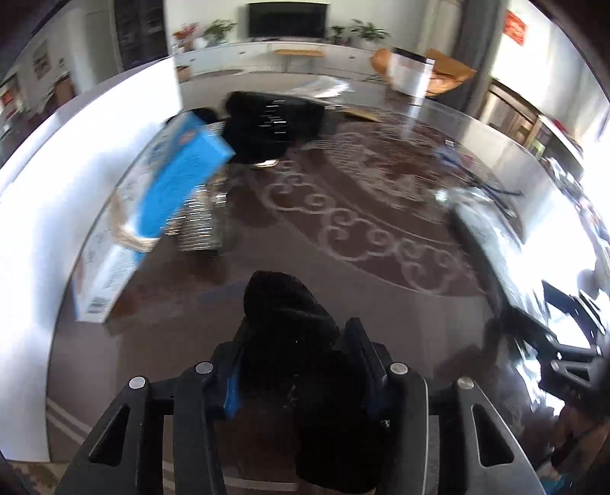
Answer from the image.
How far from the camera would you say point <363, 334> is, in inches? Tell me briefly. About 4 inches.
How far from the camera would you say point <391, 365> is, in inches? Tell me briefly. About 3 inches.
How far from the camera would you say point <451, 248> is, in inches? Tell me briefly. About 7 inches.
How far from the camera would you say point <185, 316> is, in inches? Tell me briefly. About 5 inches.
